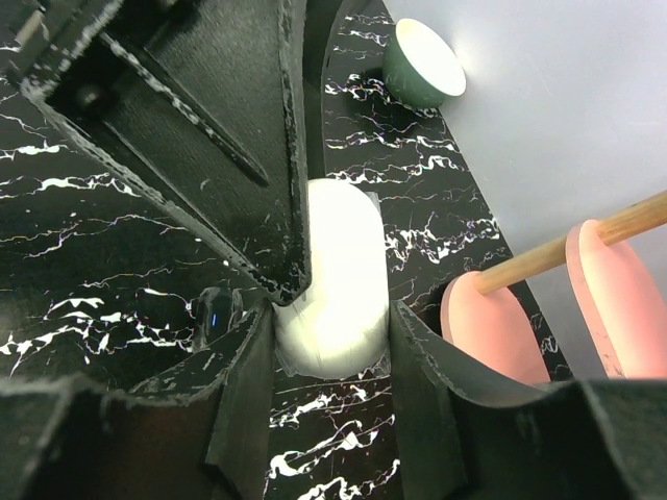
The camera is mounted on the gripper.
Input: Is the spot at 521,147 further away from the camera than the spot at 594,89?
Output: yes
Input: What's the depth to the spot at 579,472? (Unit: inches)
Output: about 1.2 inches
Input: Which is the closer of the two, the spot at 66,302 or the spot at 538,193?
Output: the spot at 66,302
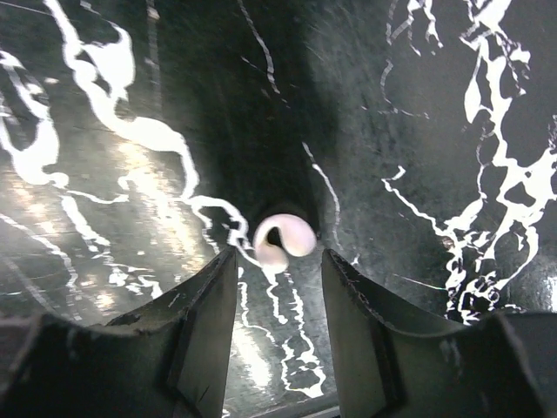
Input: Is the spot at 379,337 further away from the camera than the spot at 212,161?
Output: no
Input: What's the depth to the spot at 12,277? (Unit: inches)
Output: about 5.9 inches
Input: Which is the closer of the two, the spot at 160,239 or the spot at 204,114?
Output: the spot at 204,114
